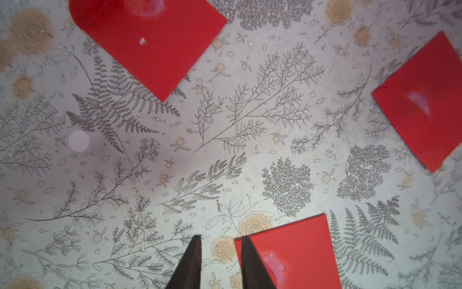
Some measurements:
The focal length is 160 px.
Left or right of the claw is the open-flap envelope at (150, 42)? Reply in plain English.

To bring the tool in line with the open-flap envelope at (150, 42), nudge it left.

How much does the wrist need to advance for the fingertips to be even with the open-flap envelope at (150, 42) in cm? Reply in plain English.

The fingertips would draw even with the open-flap envelope at (150, 42) after a forward move of 13.7 centimetres.

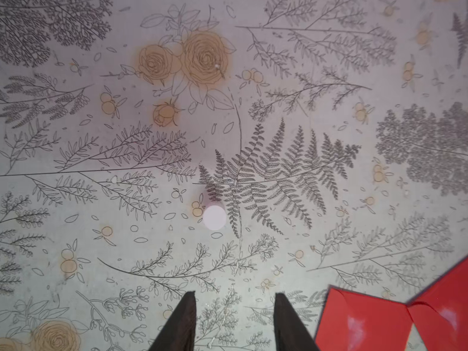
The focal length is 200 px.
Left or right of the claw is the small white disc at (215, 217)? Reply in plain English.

To bring the tool in line with the small white disc at (215, 217), nudge it left.

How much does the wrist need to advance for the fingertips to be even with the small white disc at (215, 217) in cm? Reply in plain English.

The fingertips would draw even with the small white disc at (215, 217) after a forward move of 7.1 centimetres.

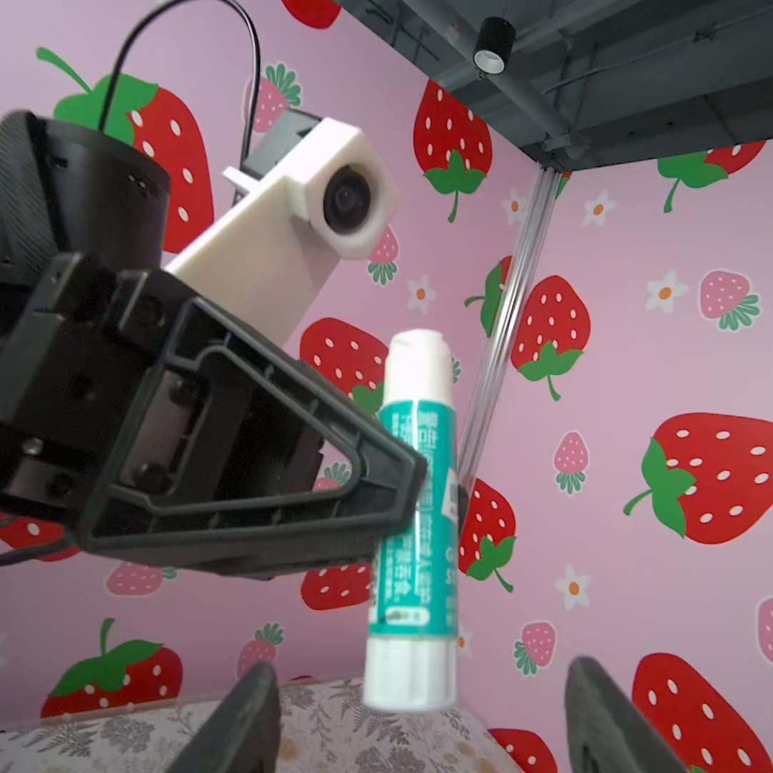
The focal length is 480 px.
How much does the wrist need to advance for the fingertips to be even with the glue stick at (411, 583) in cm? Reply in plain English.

The fingertips would draw even with the glue stick at (411, 583) after a forward move of 1.2 centimetres.

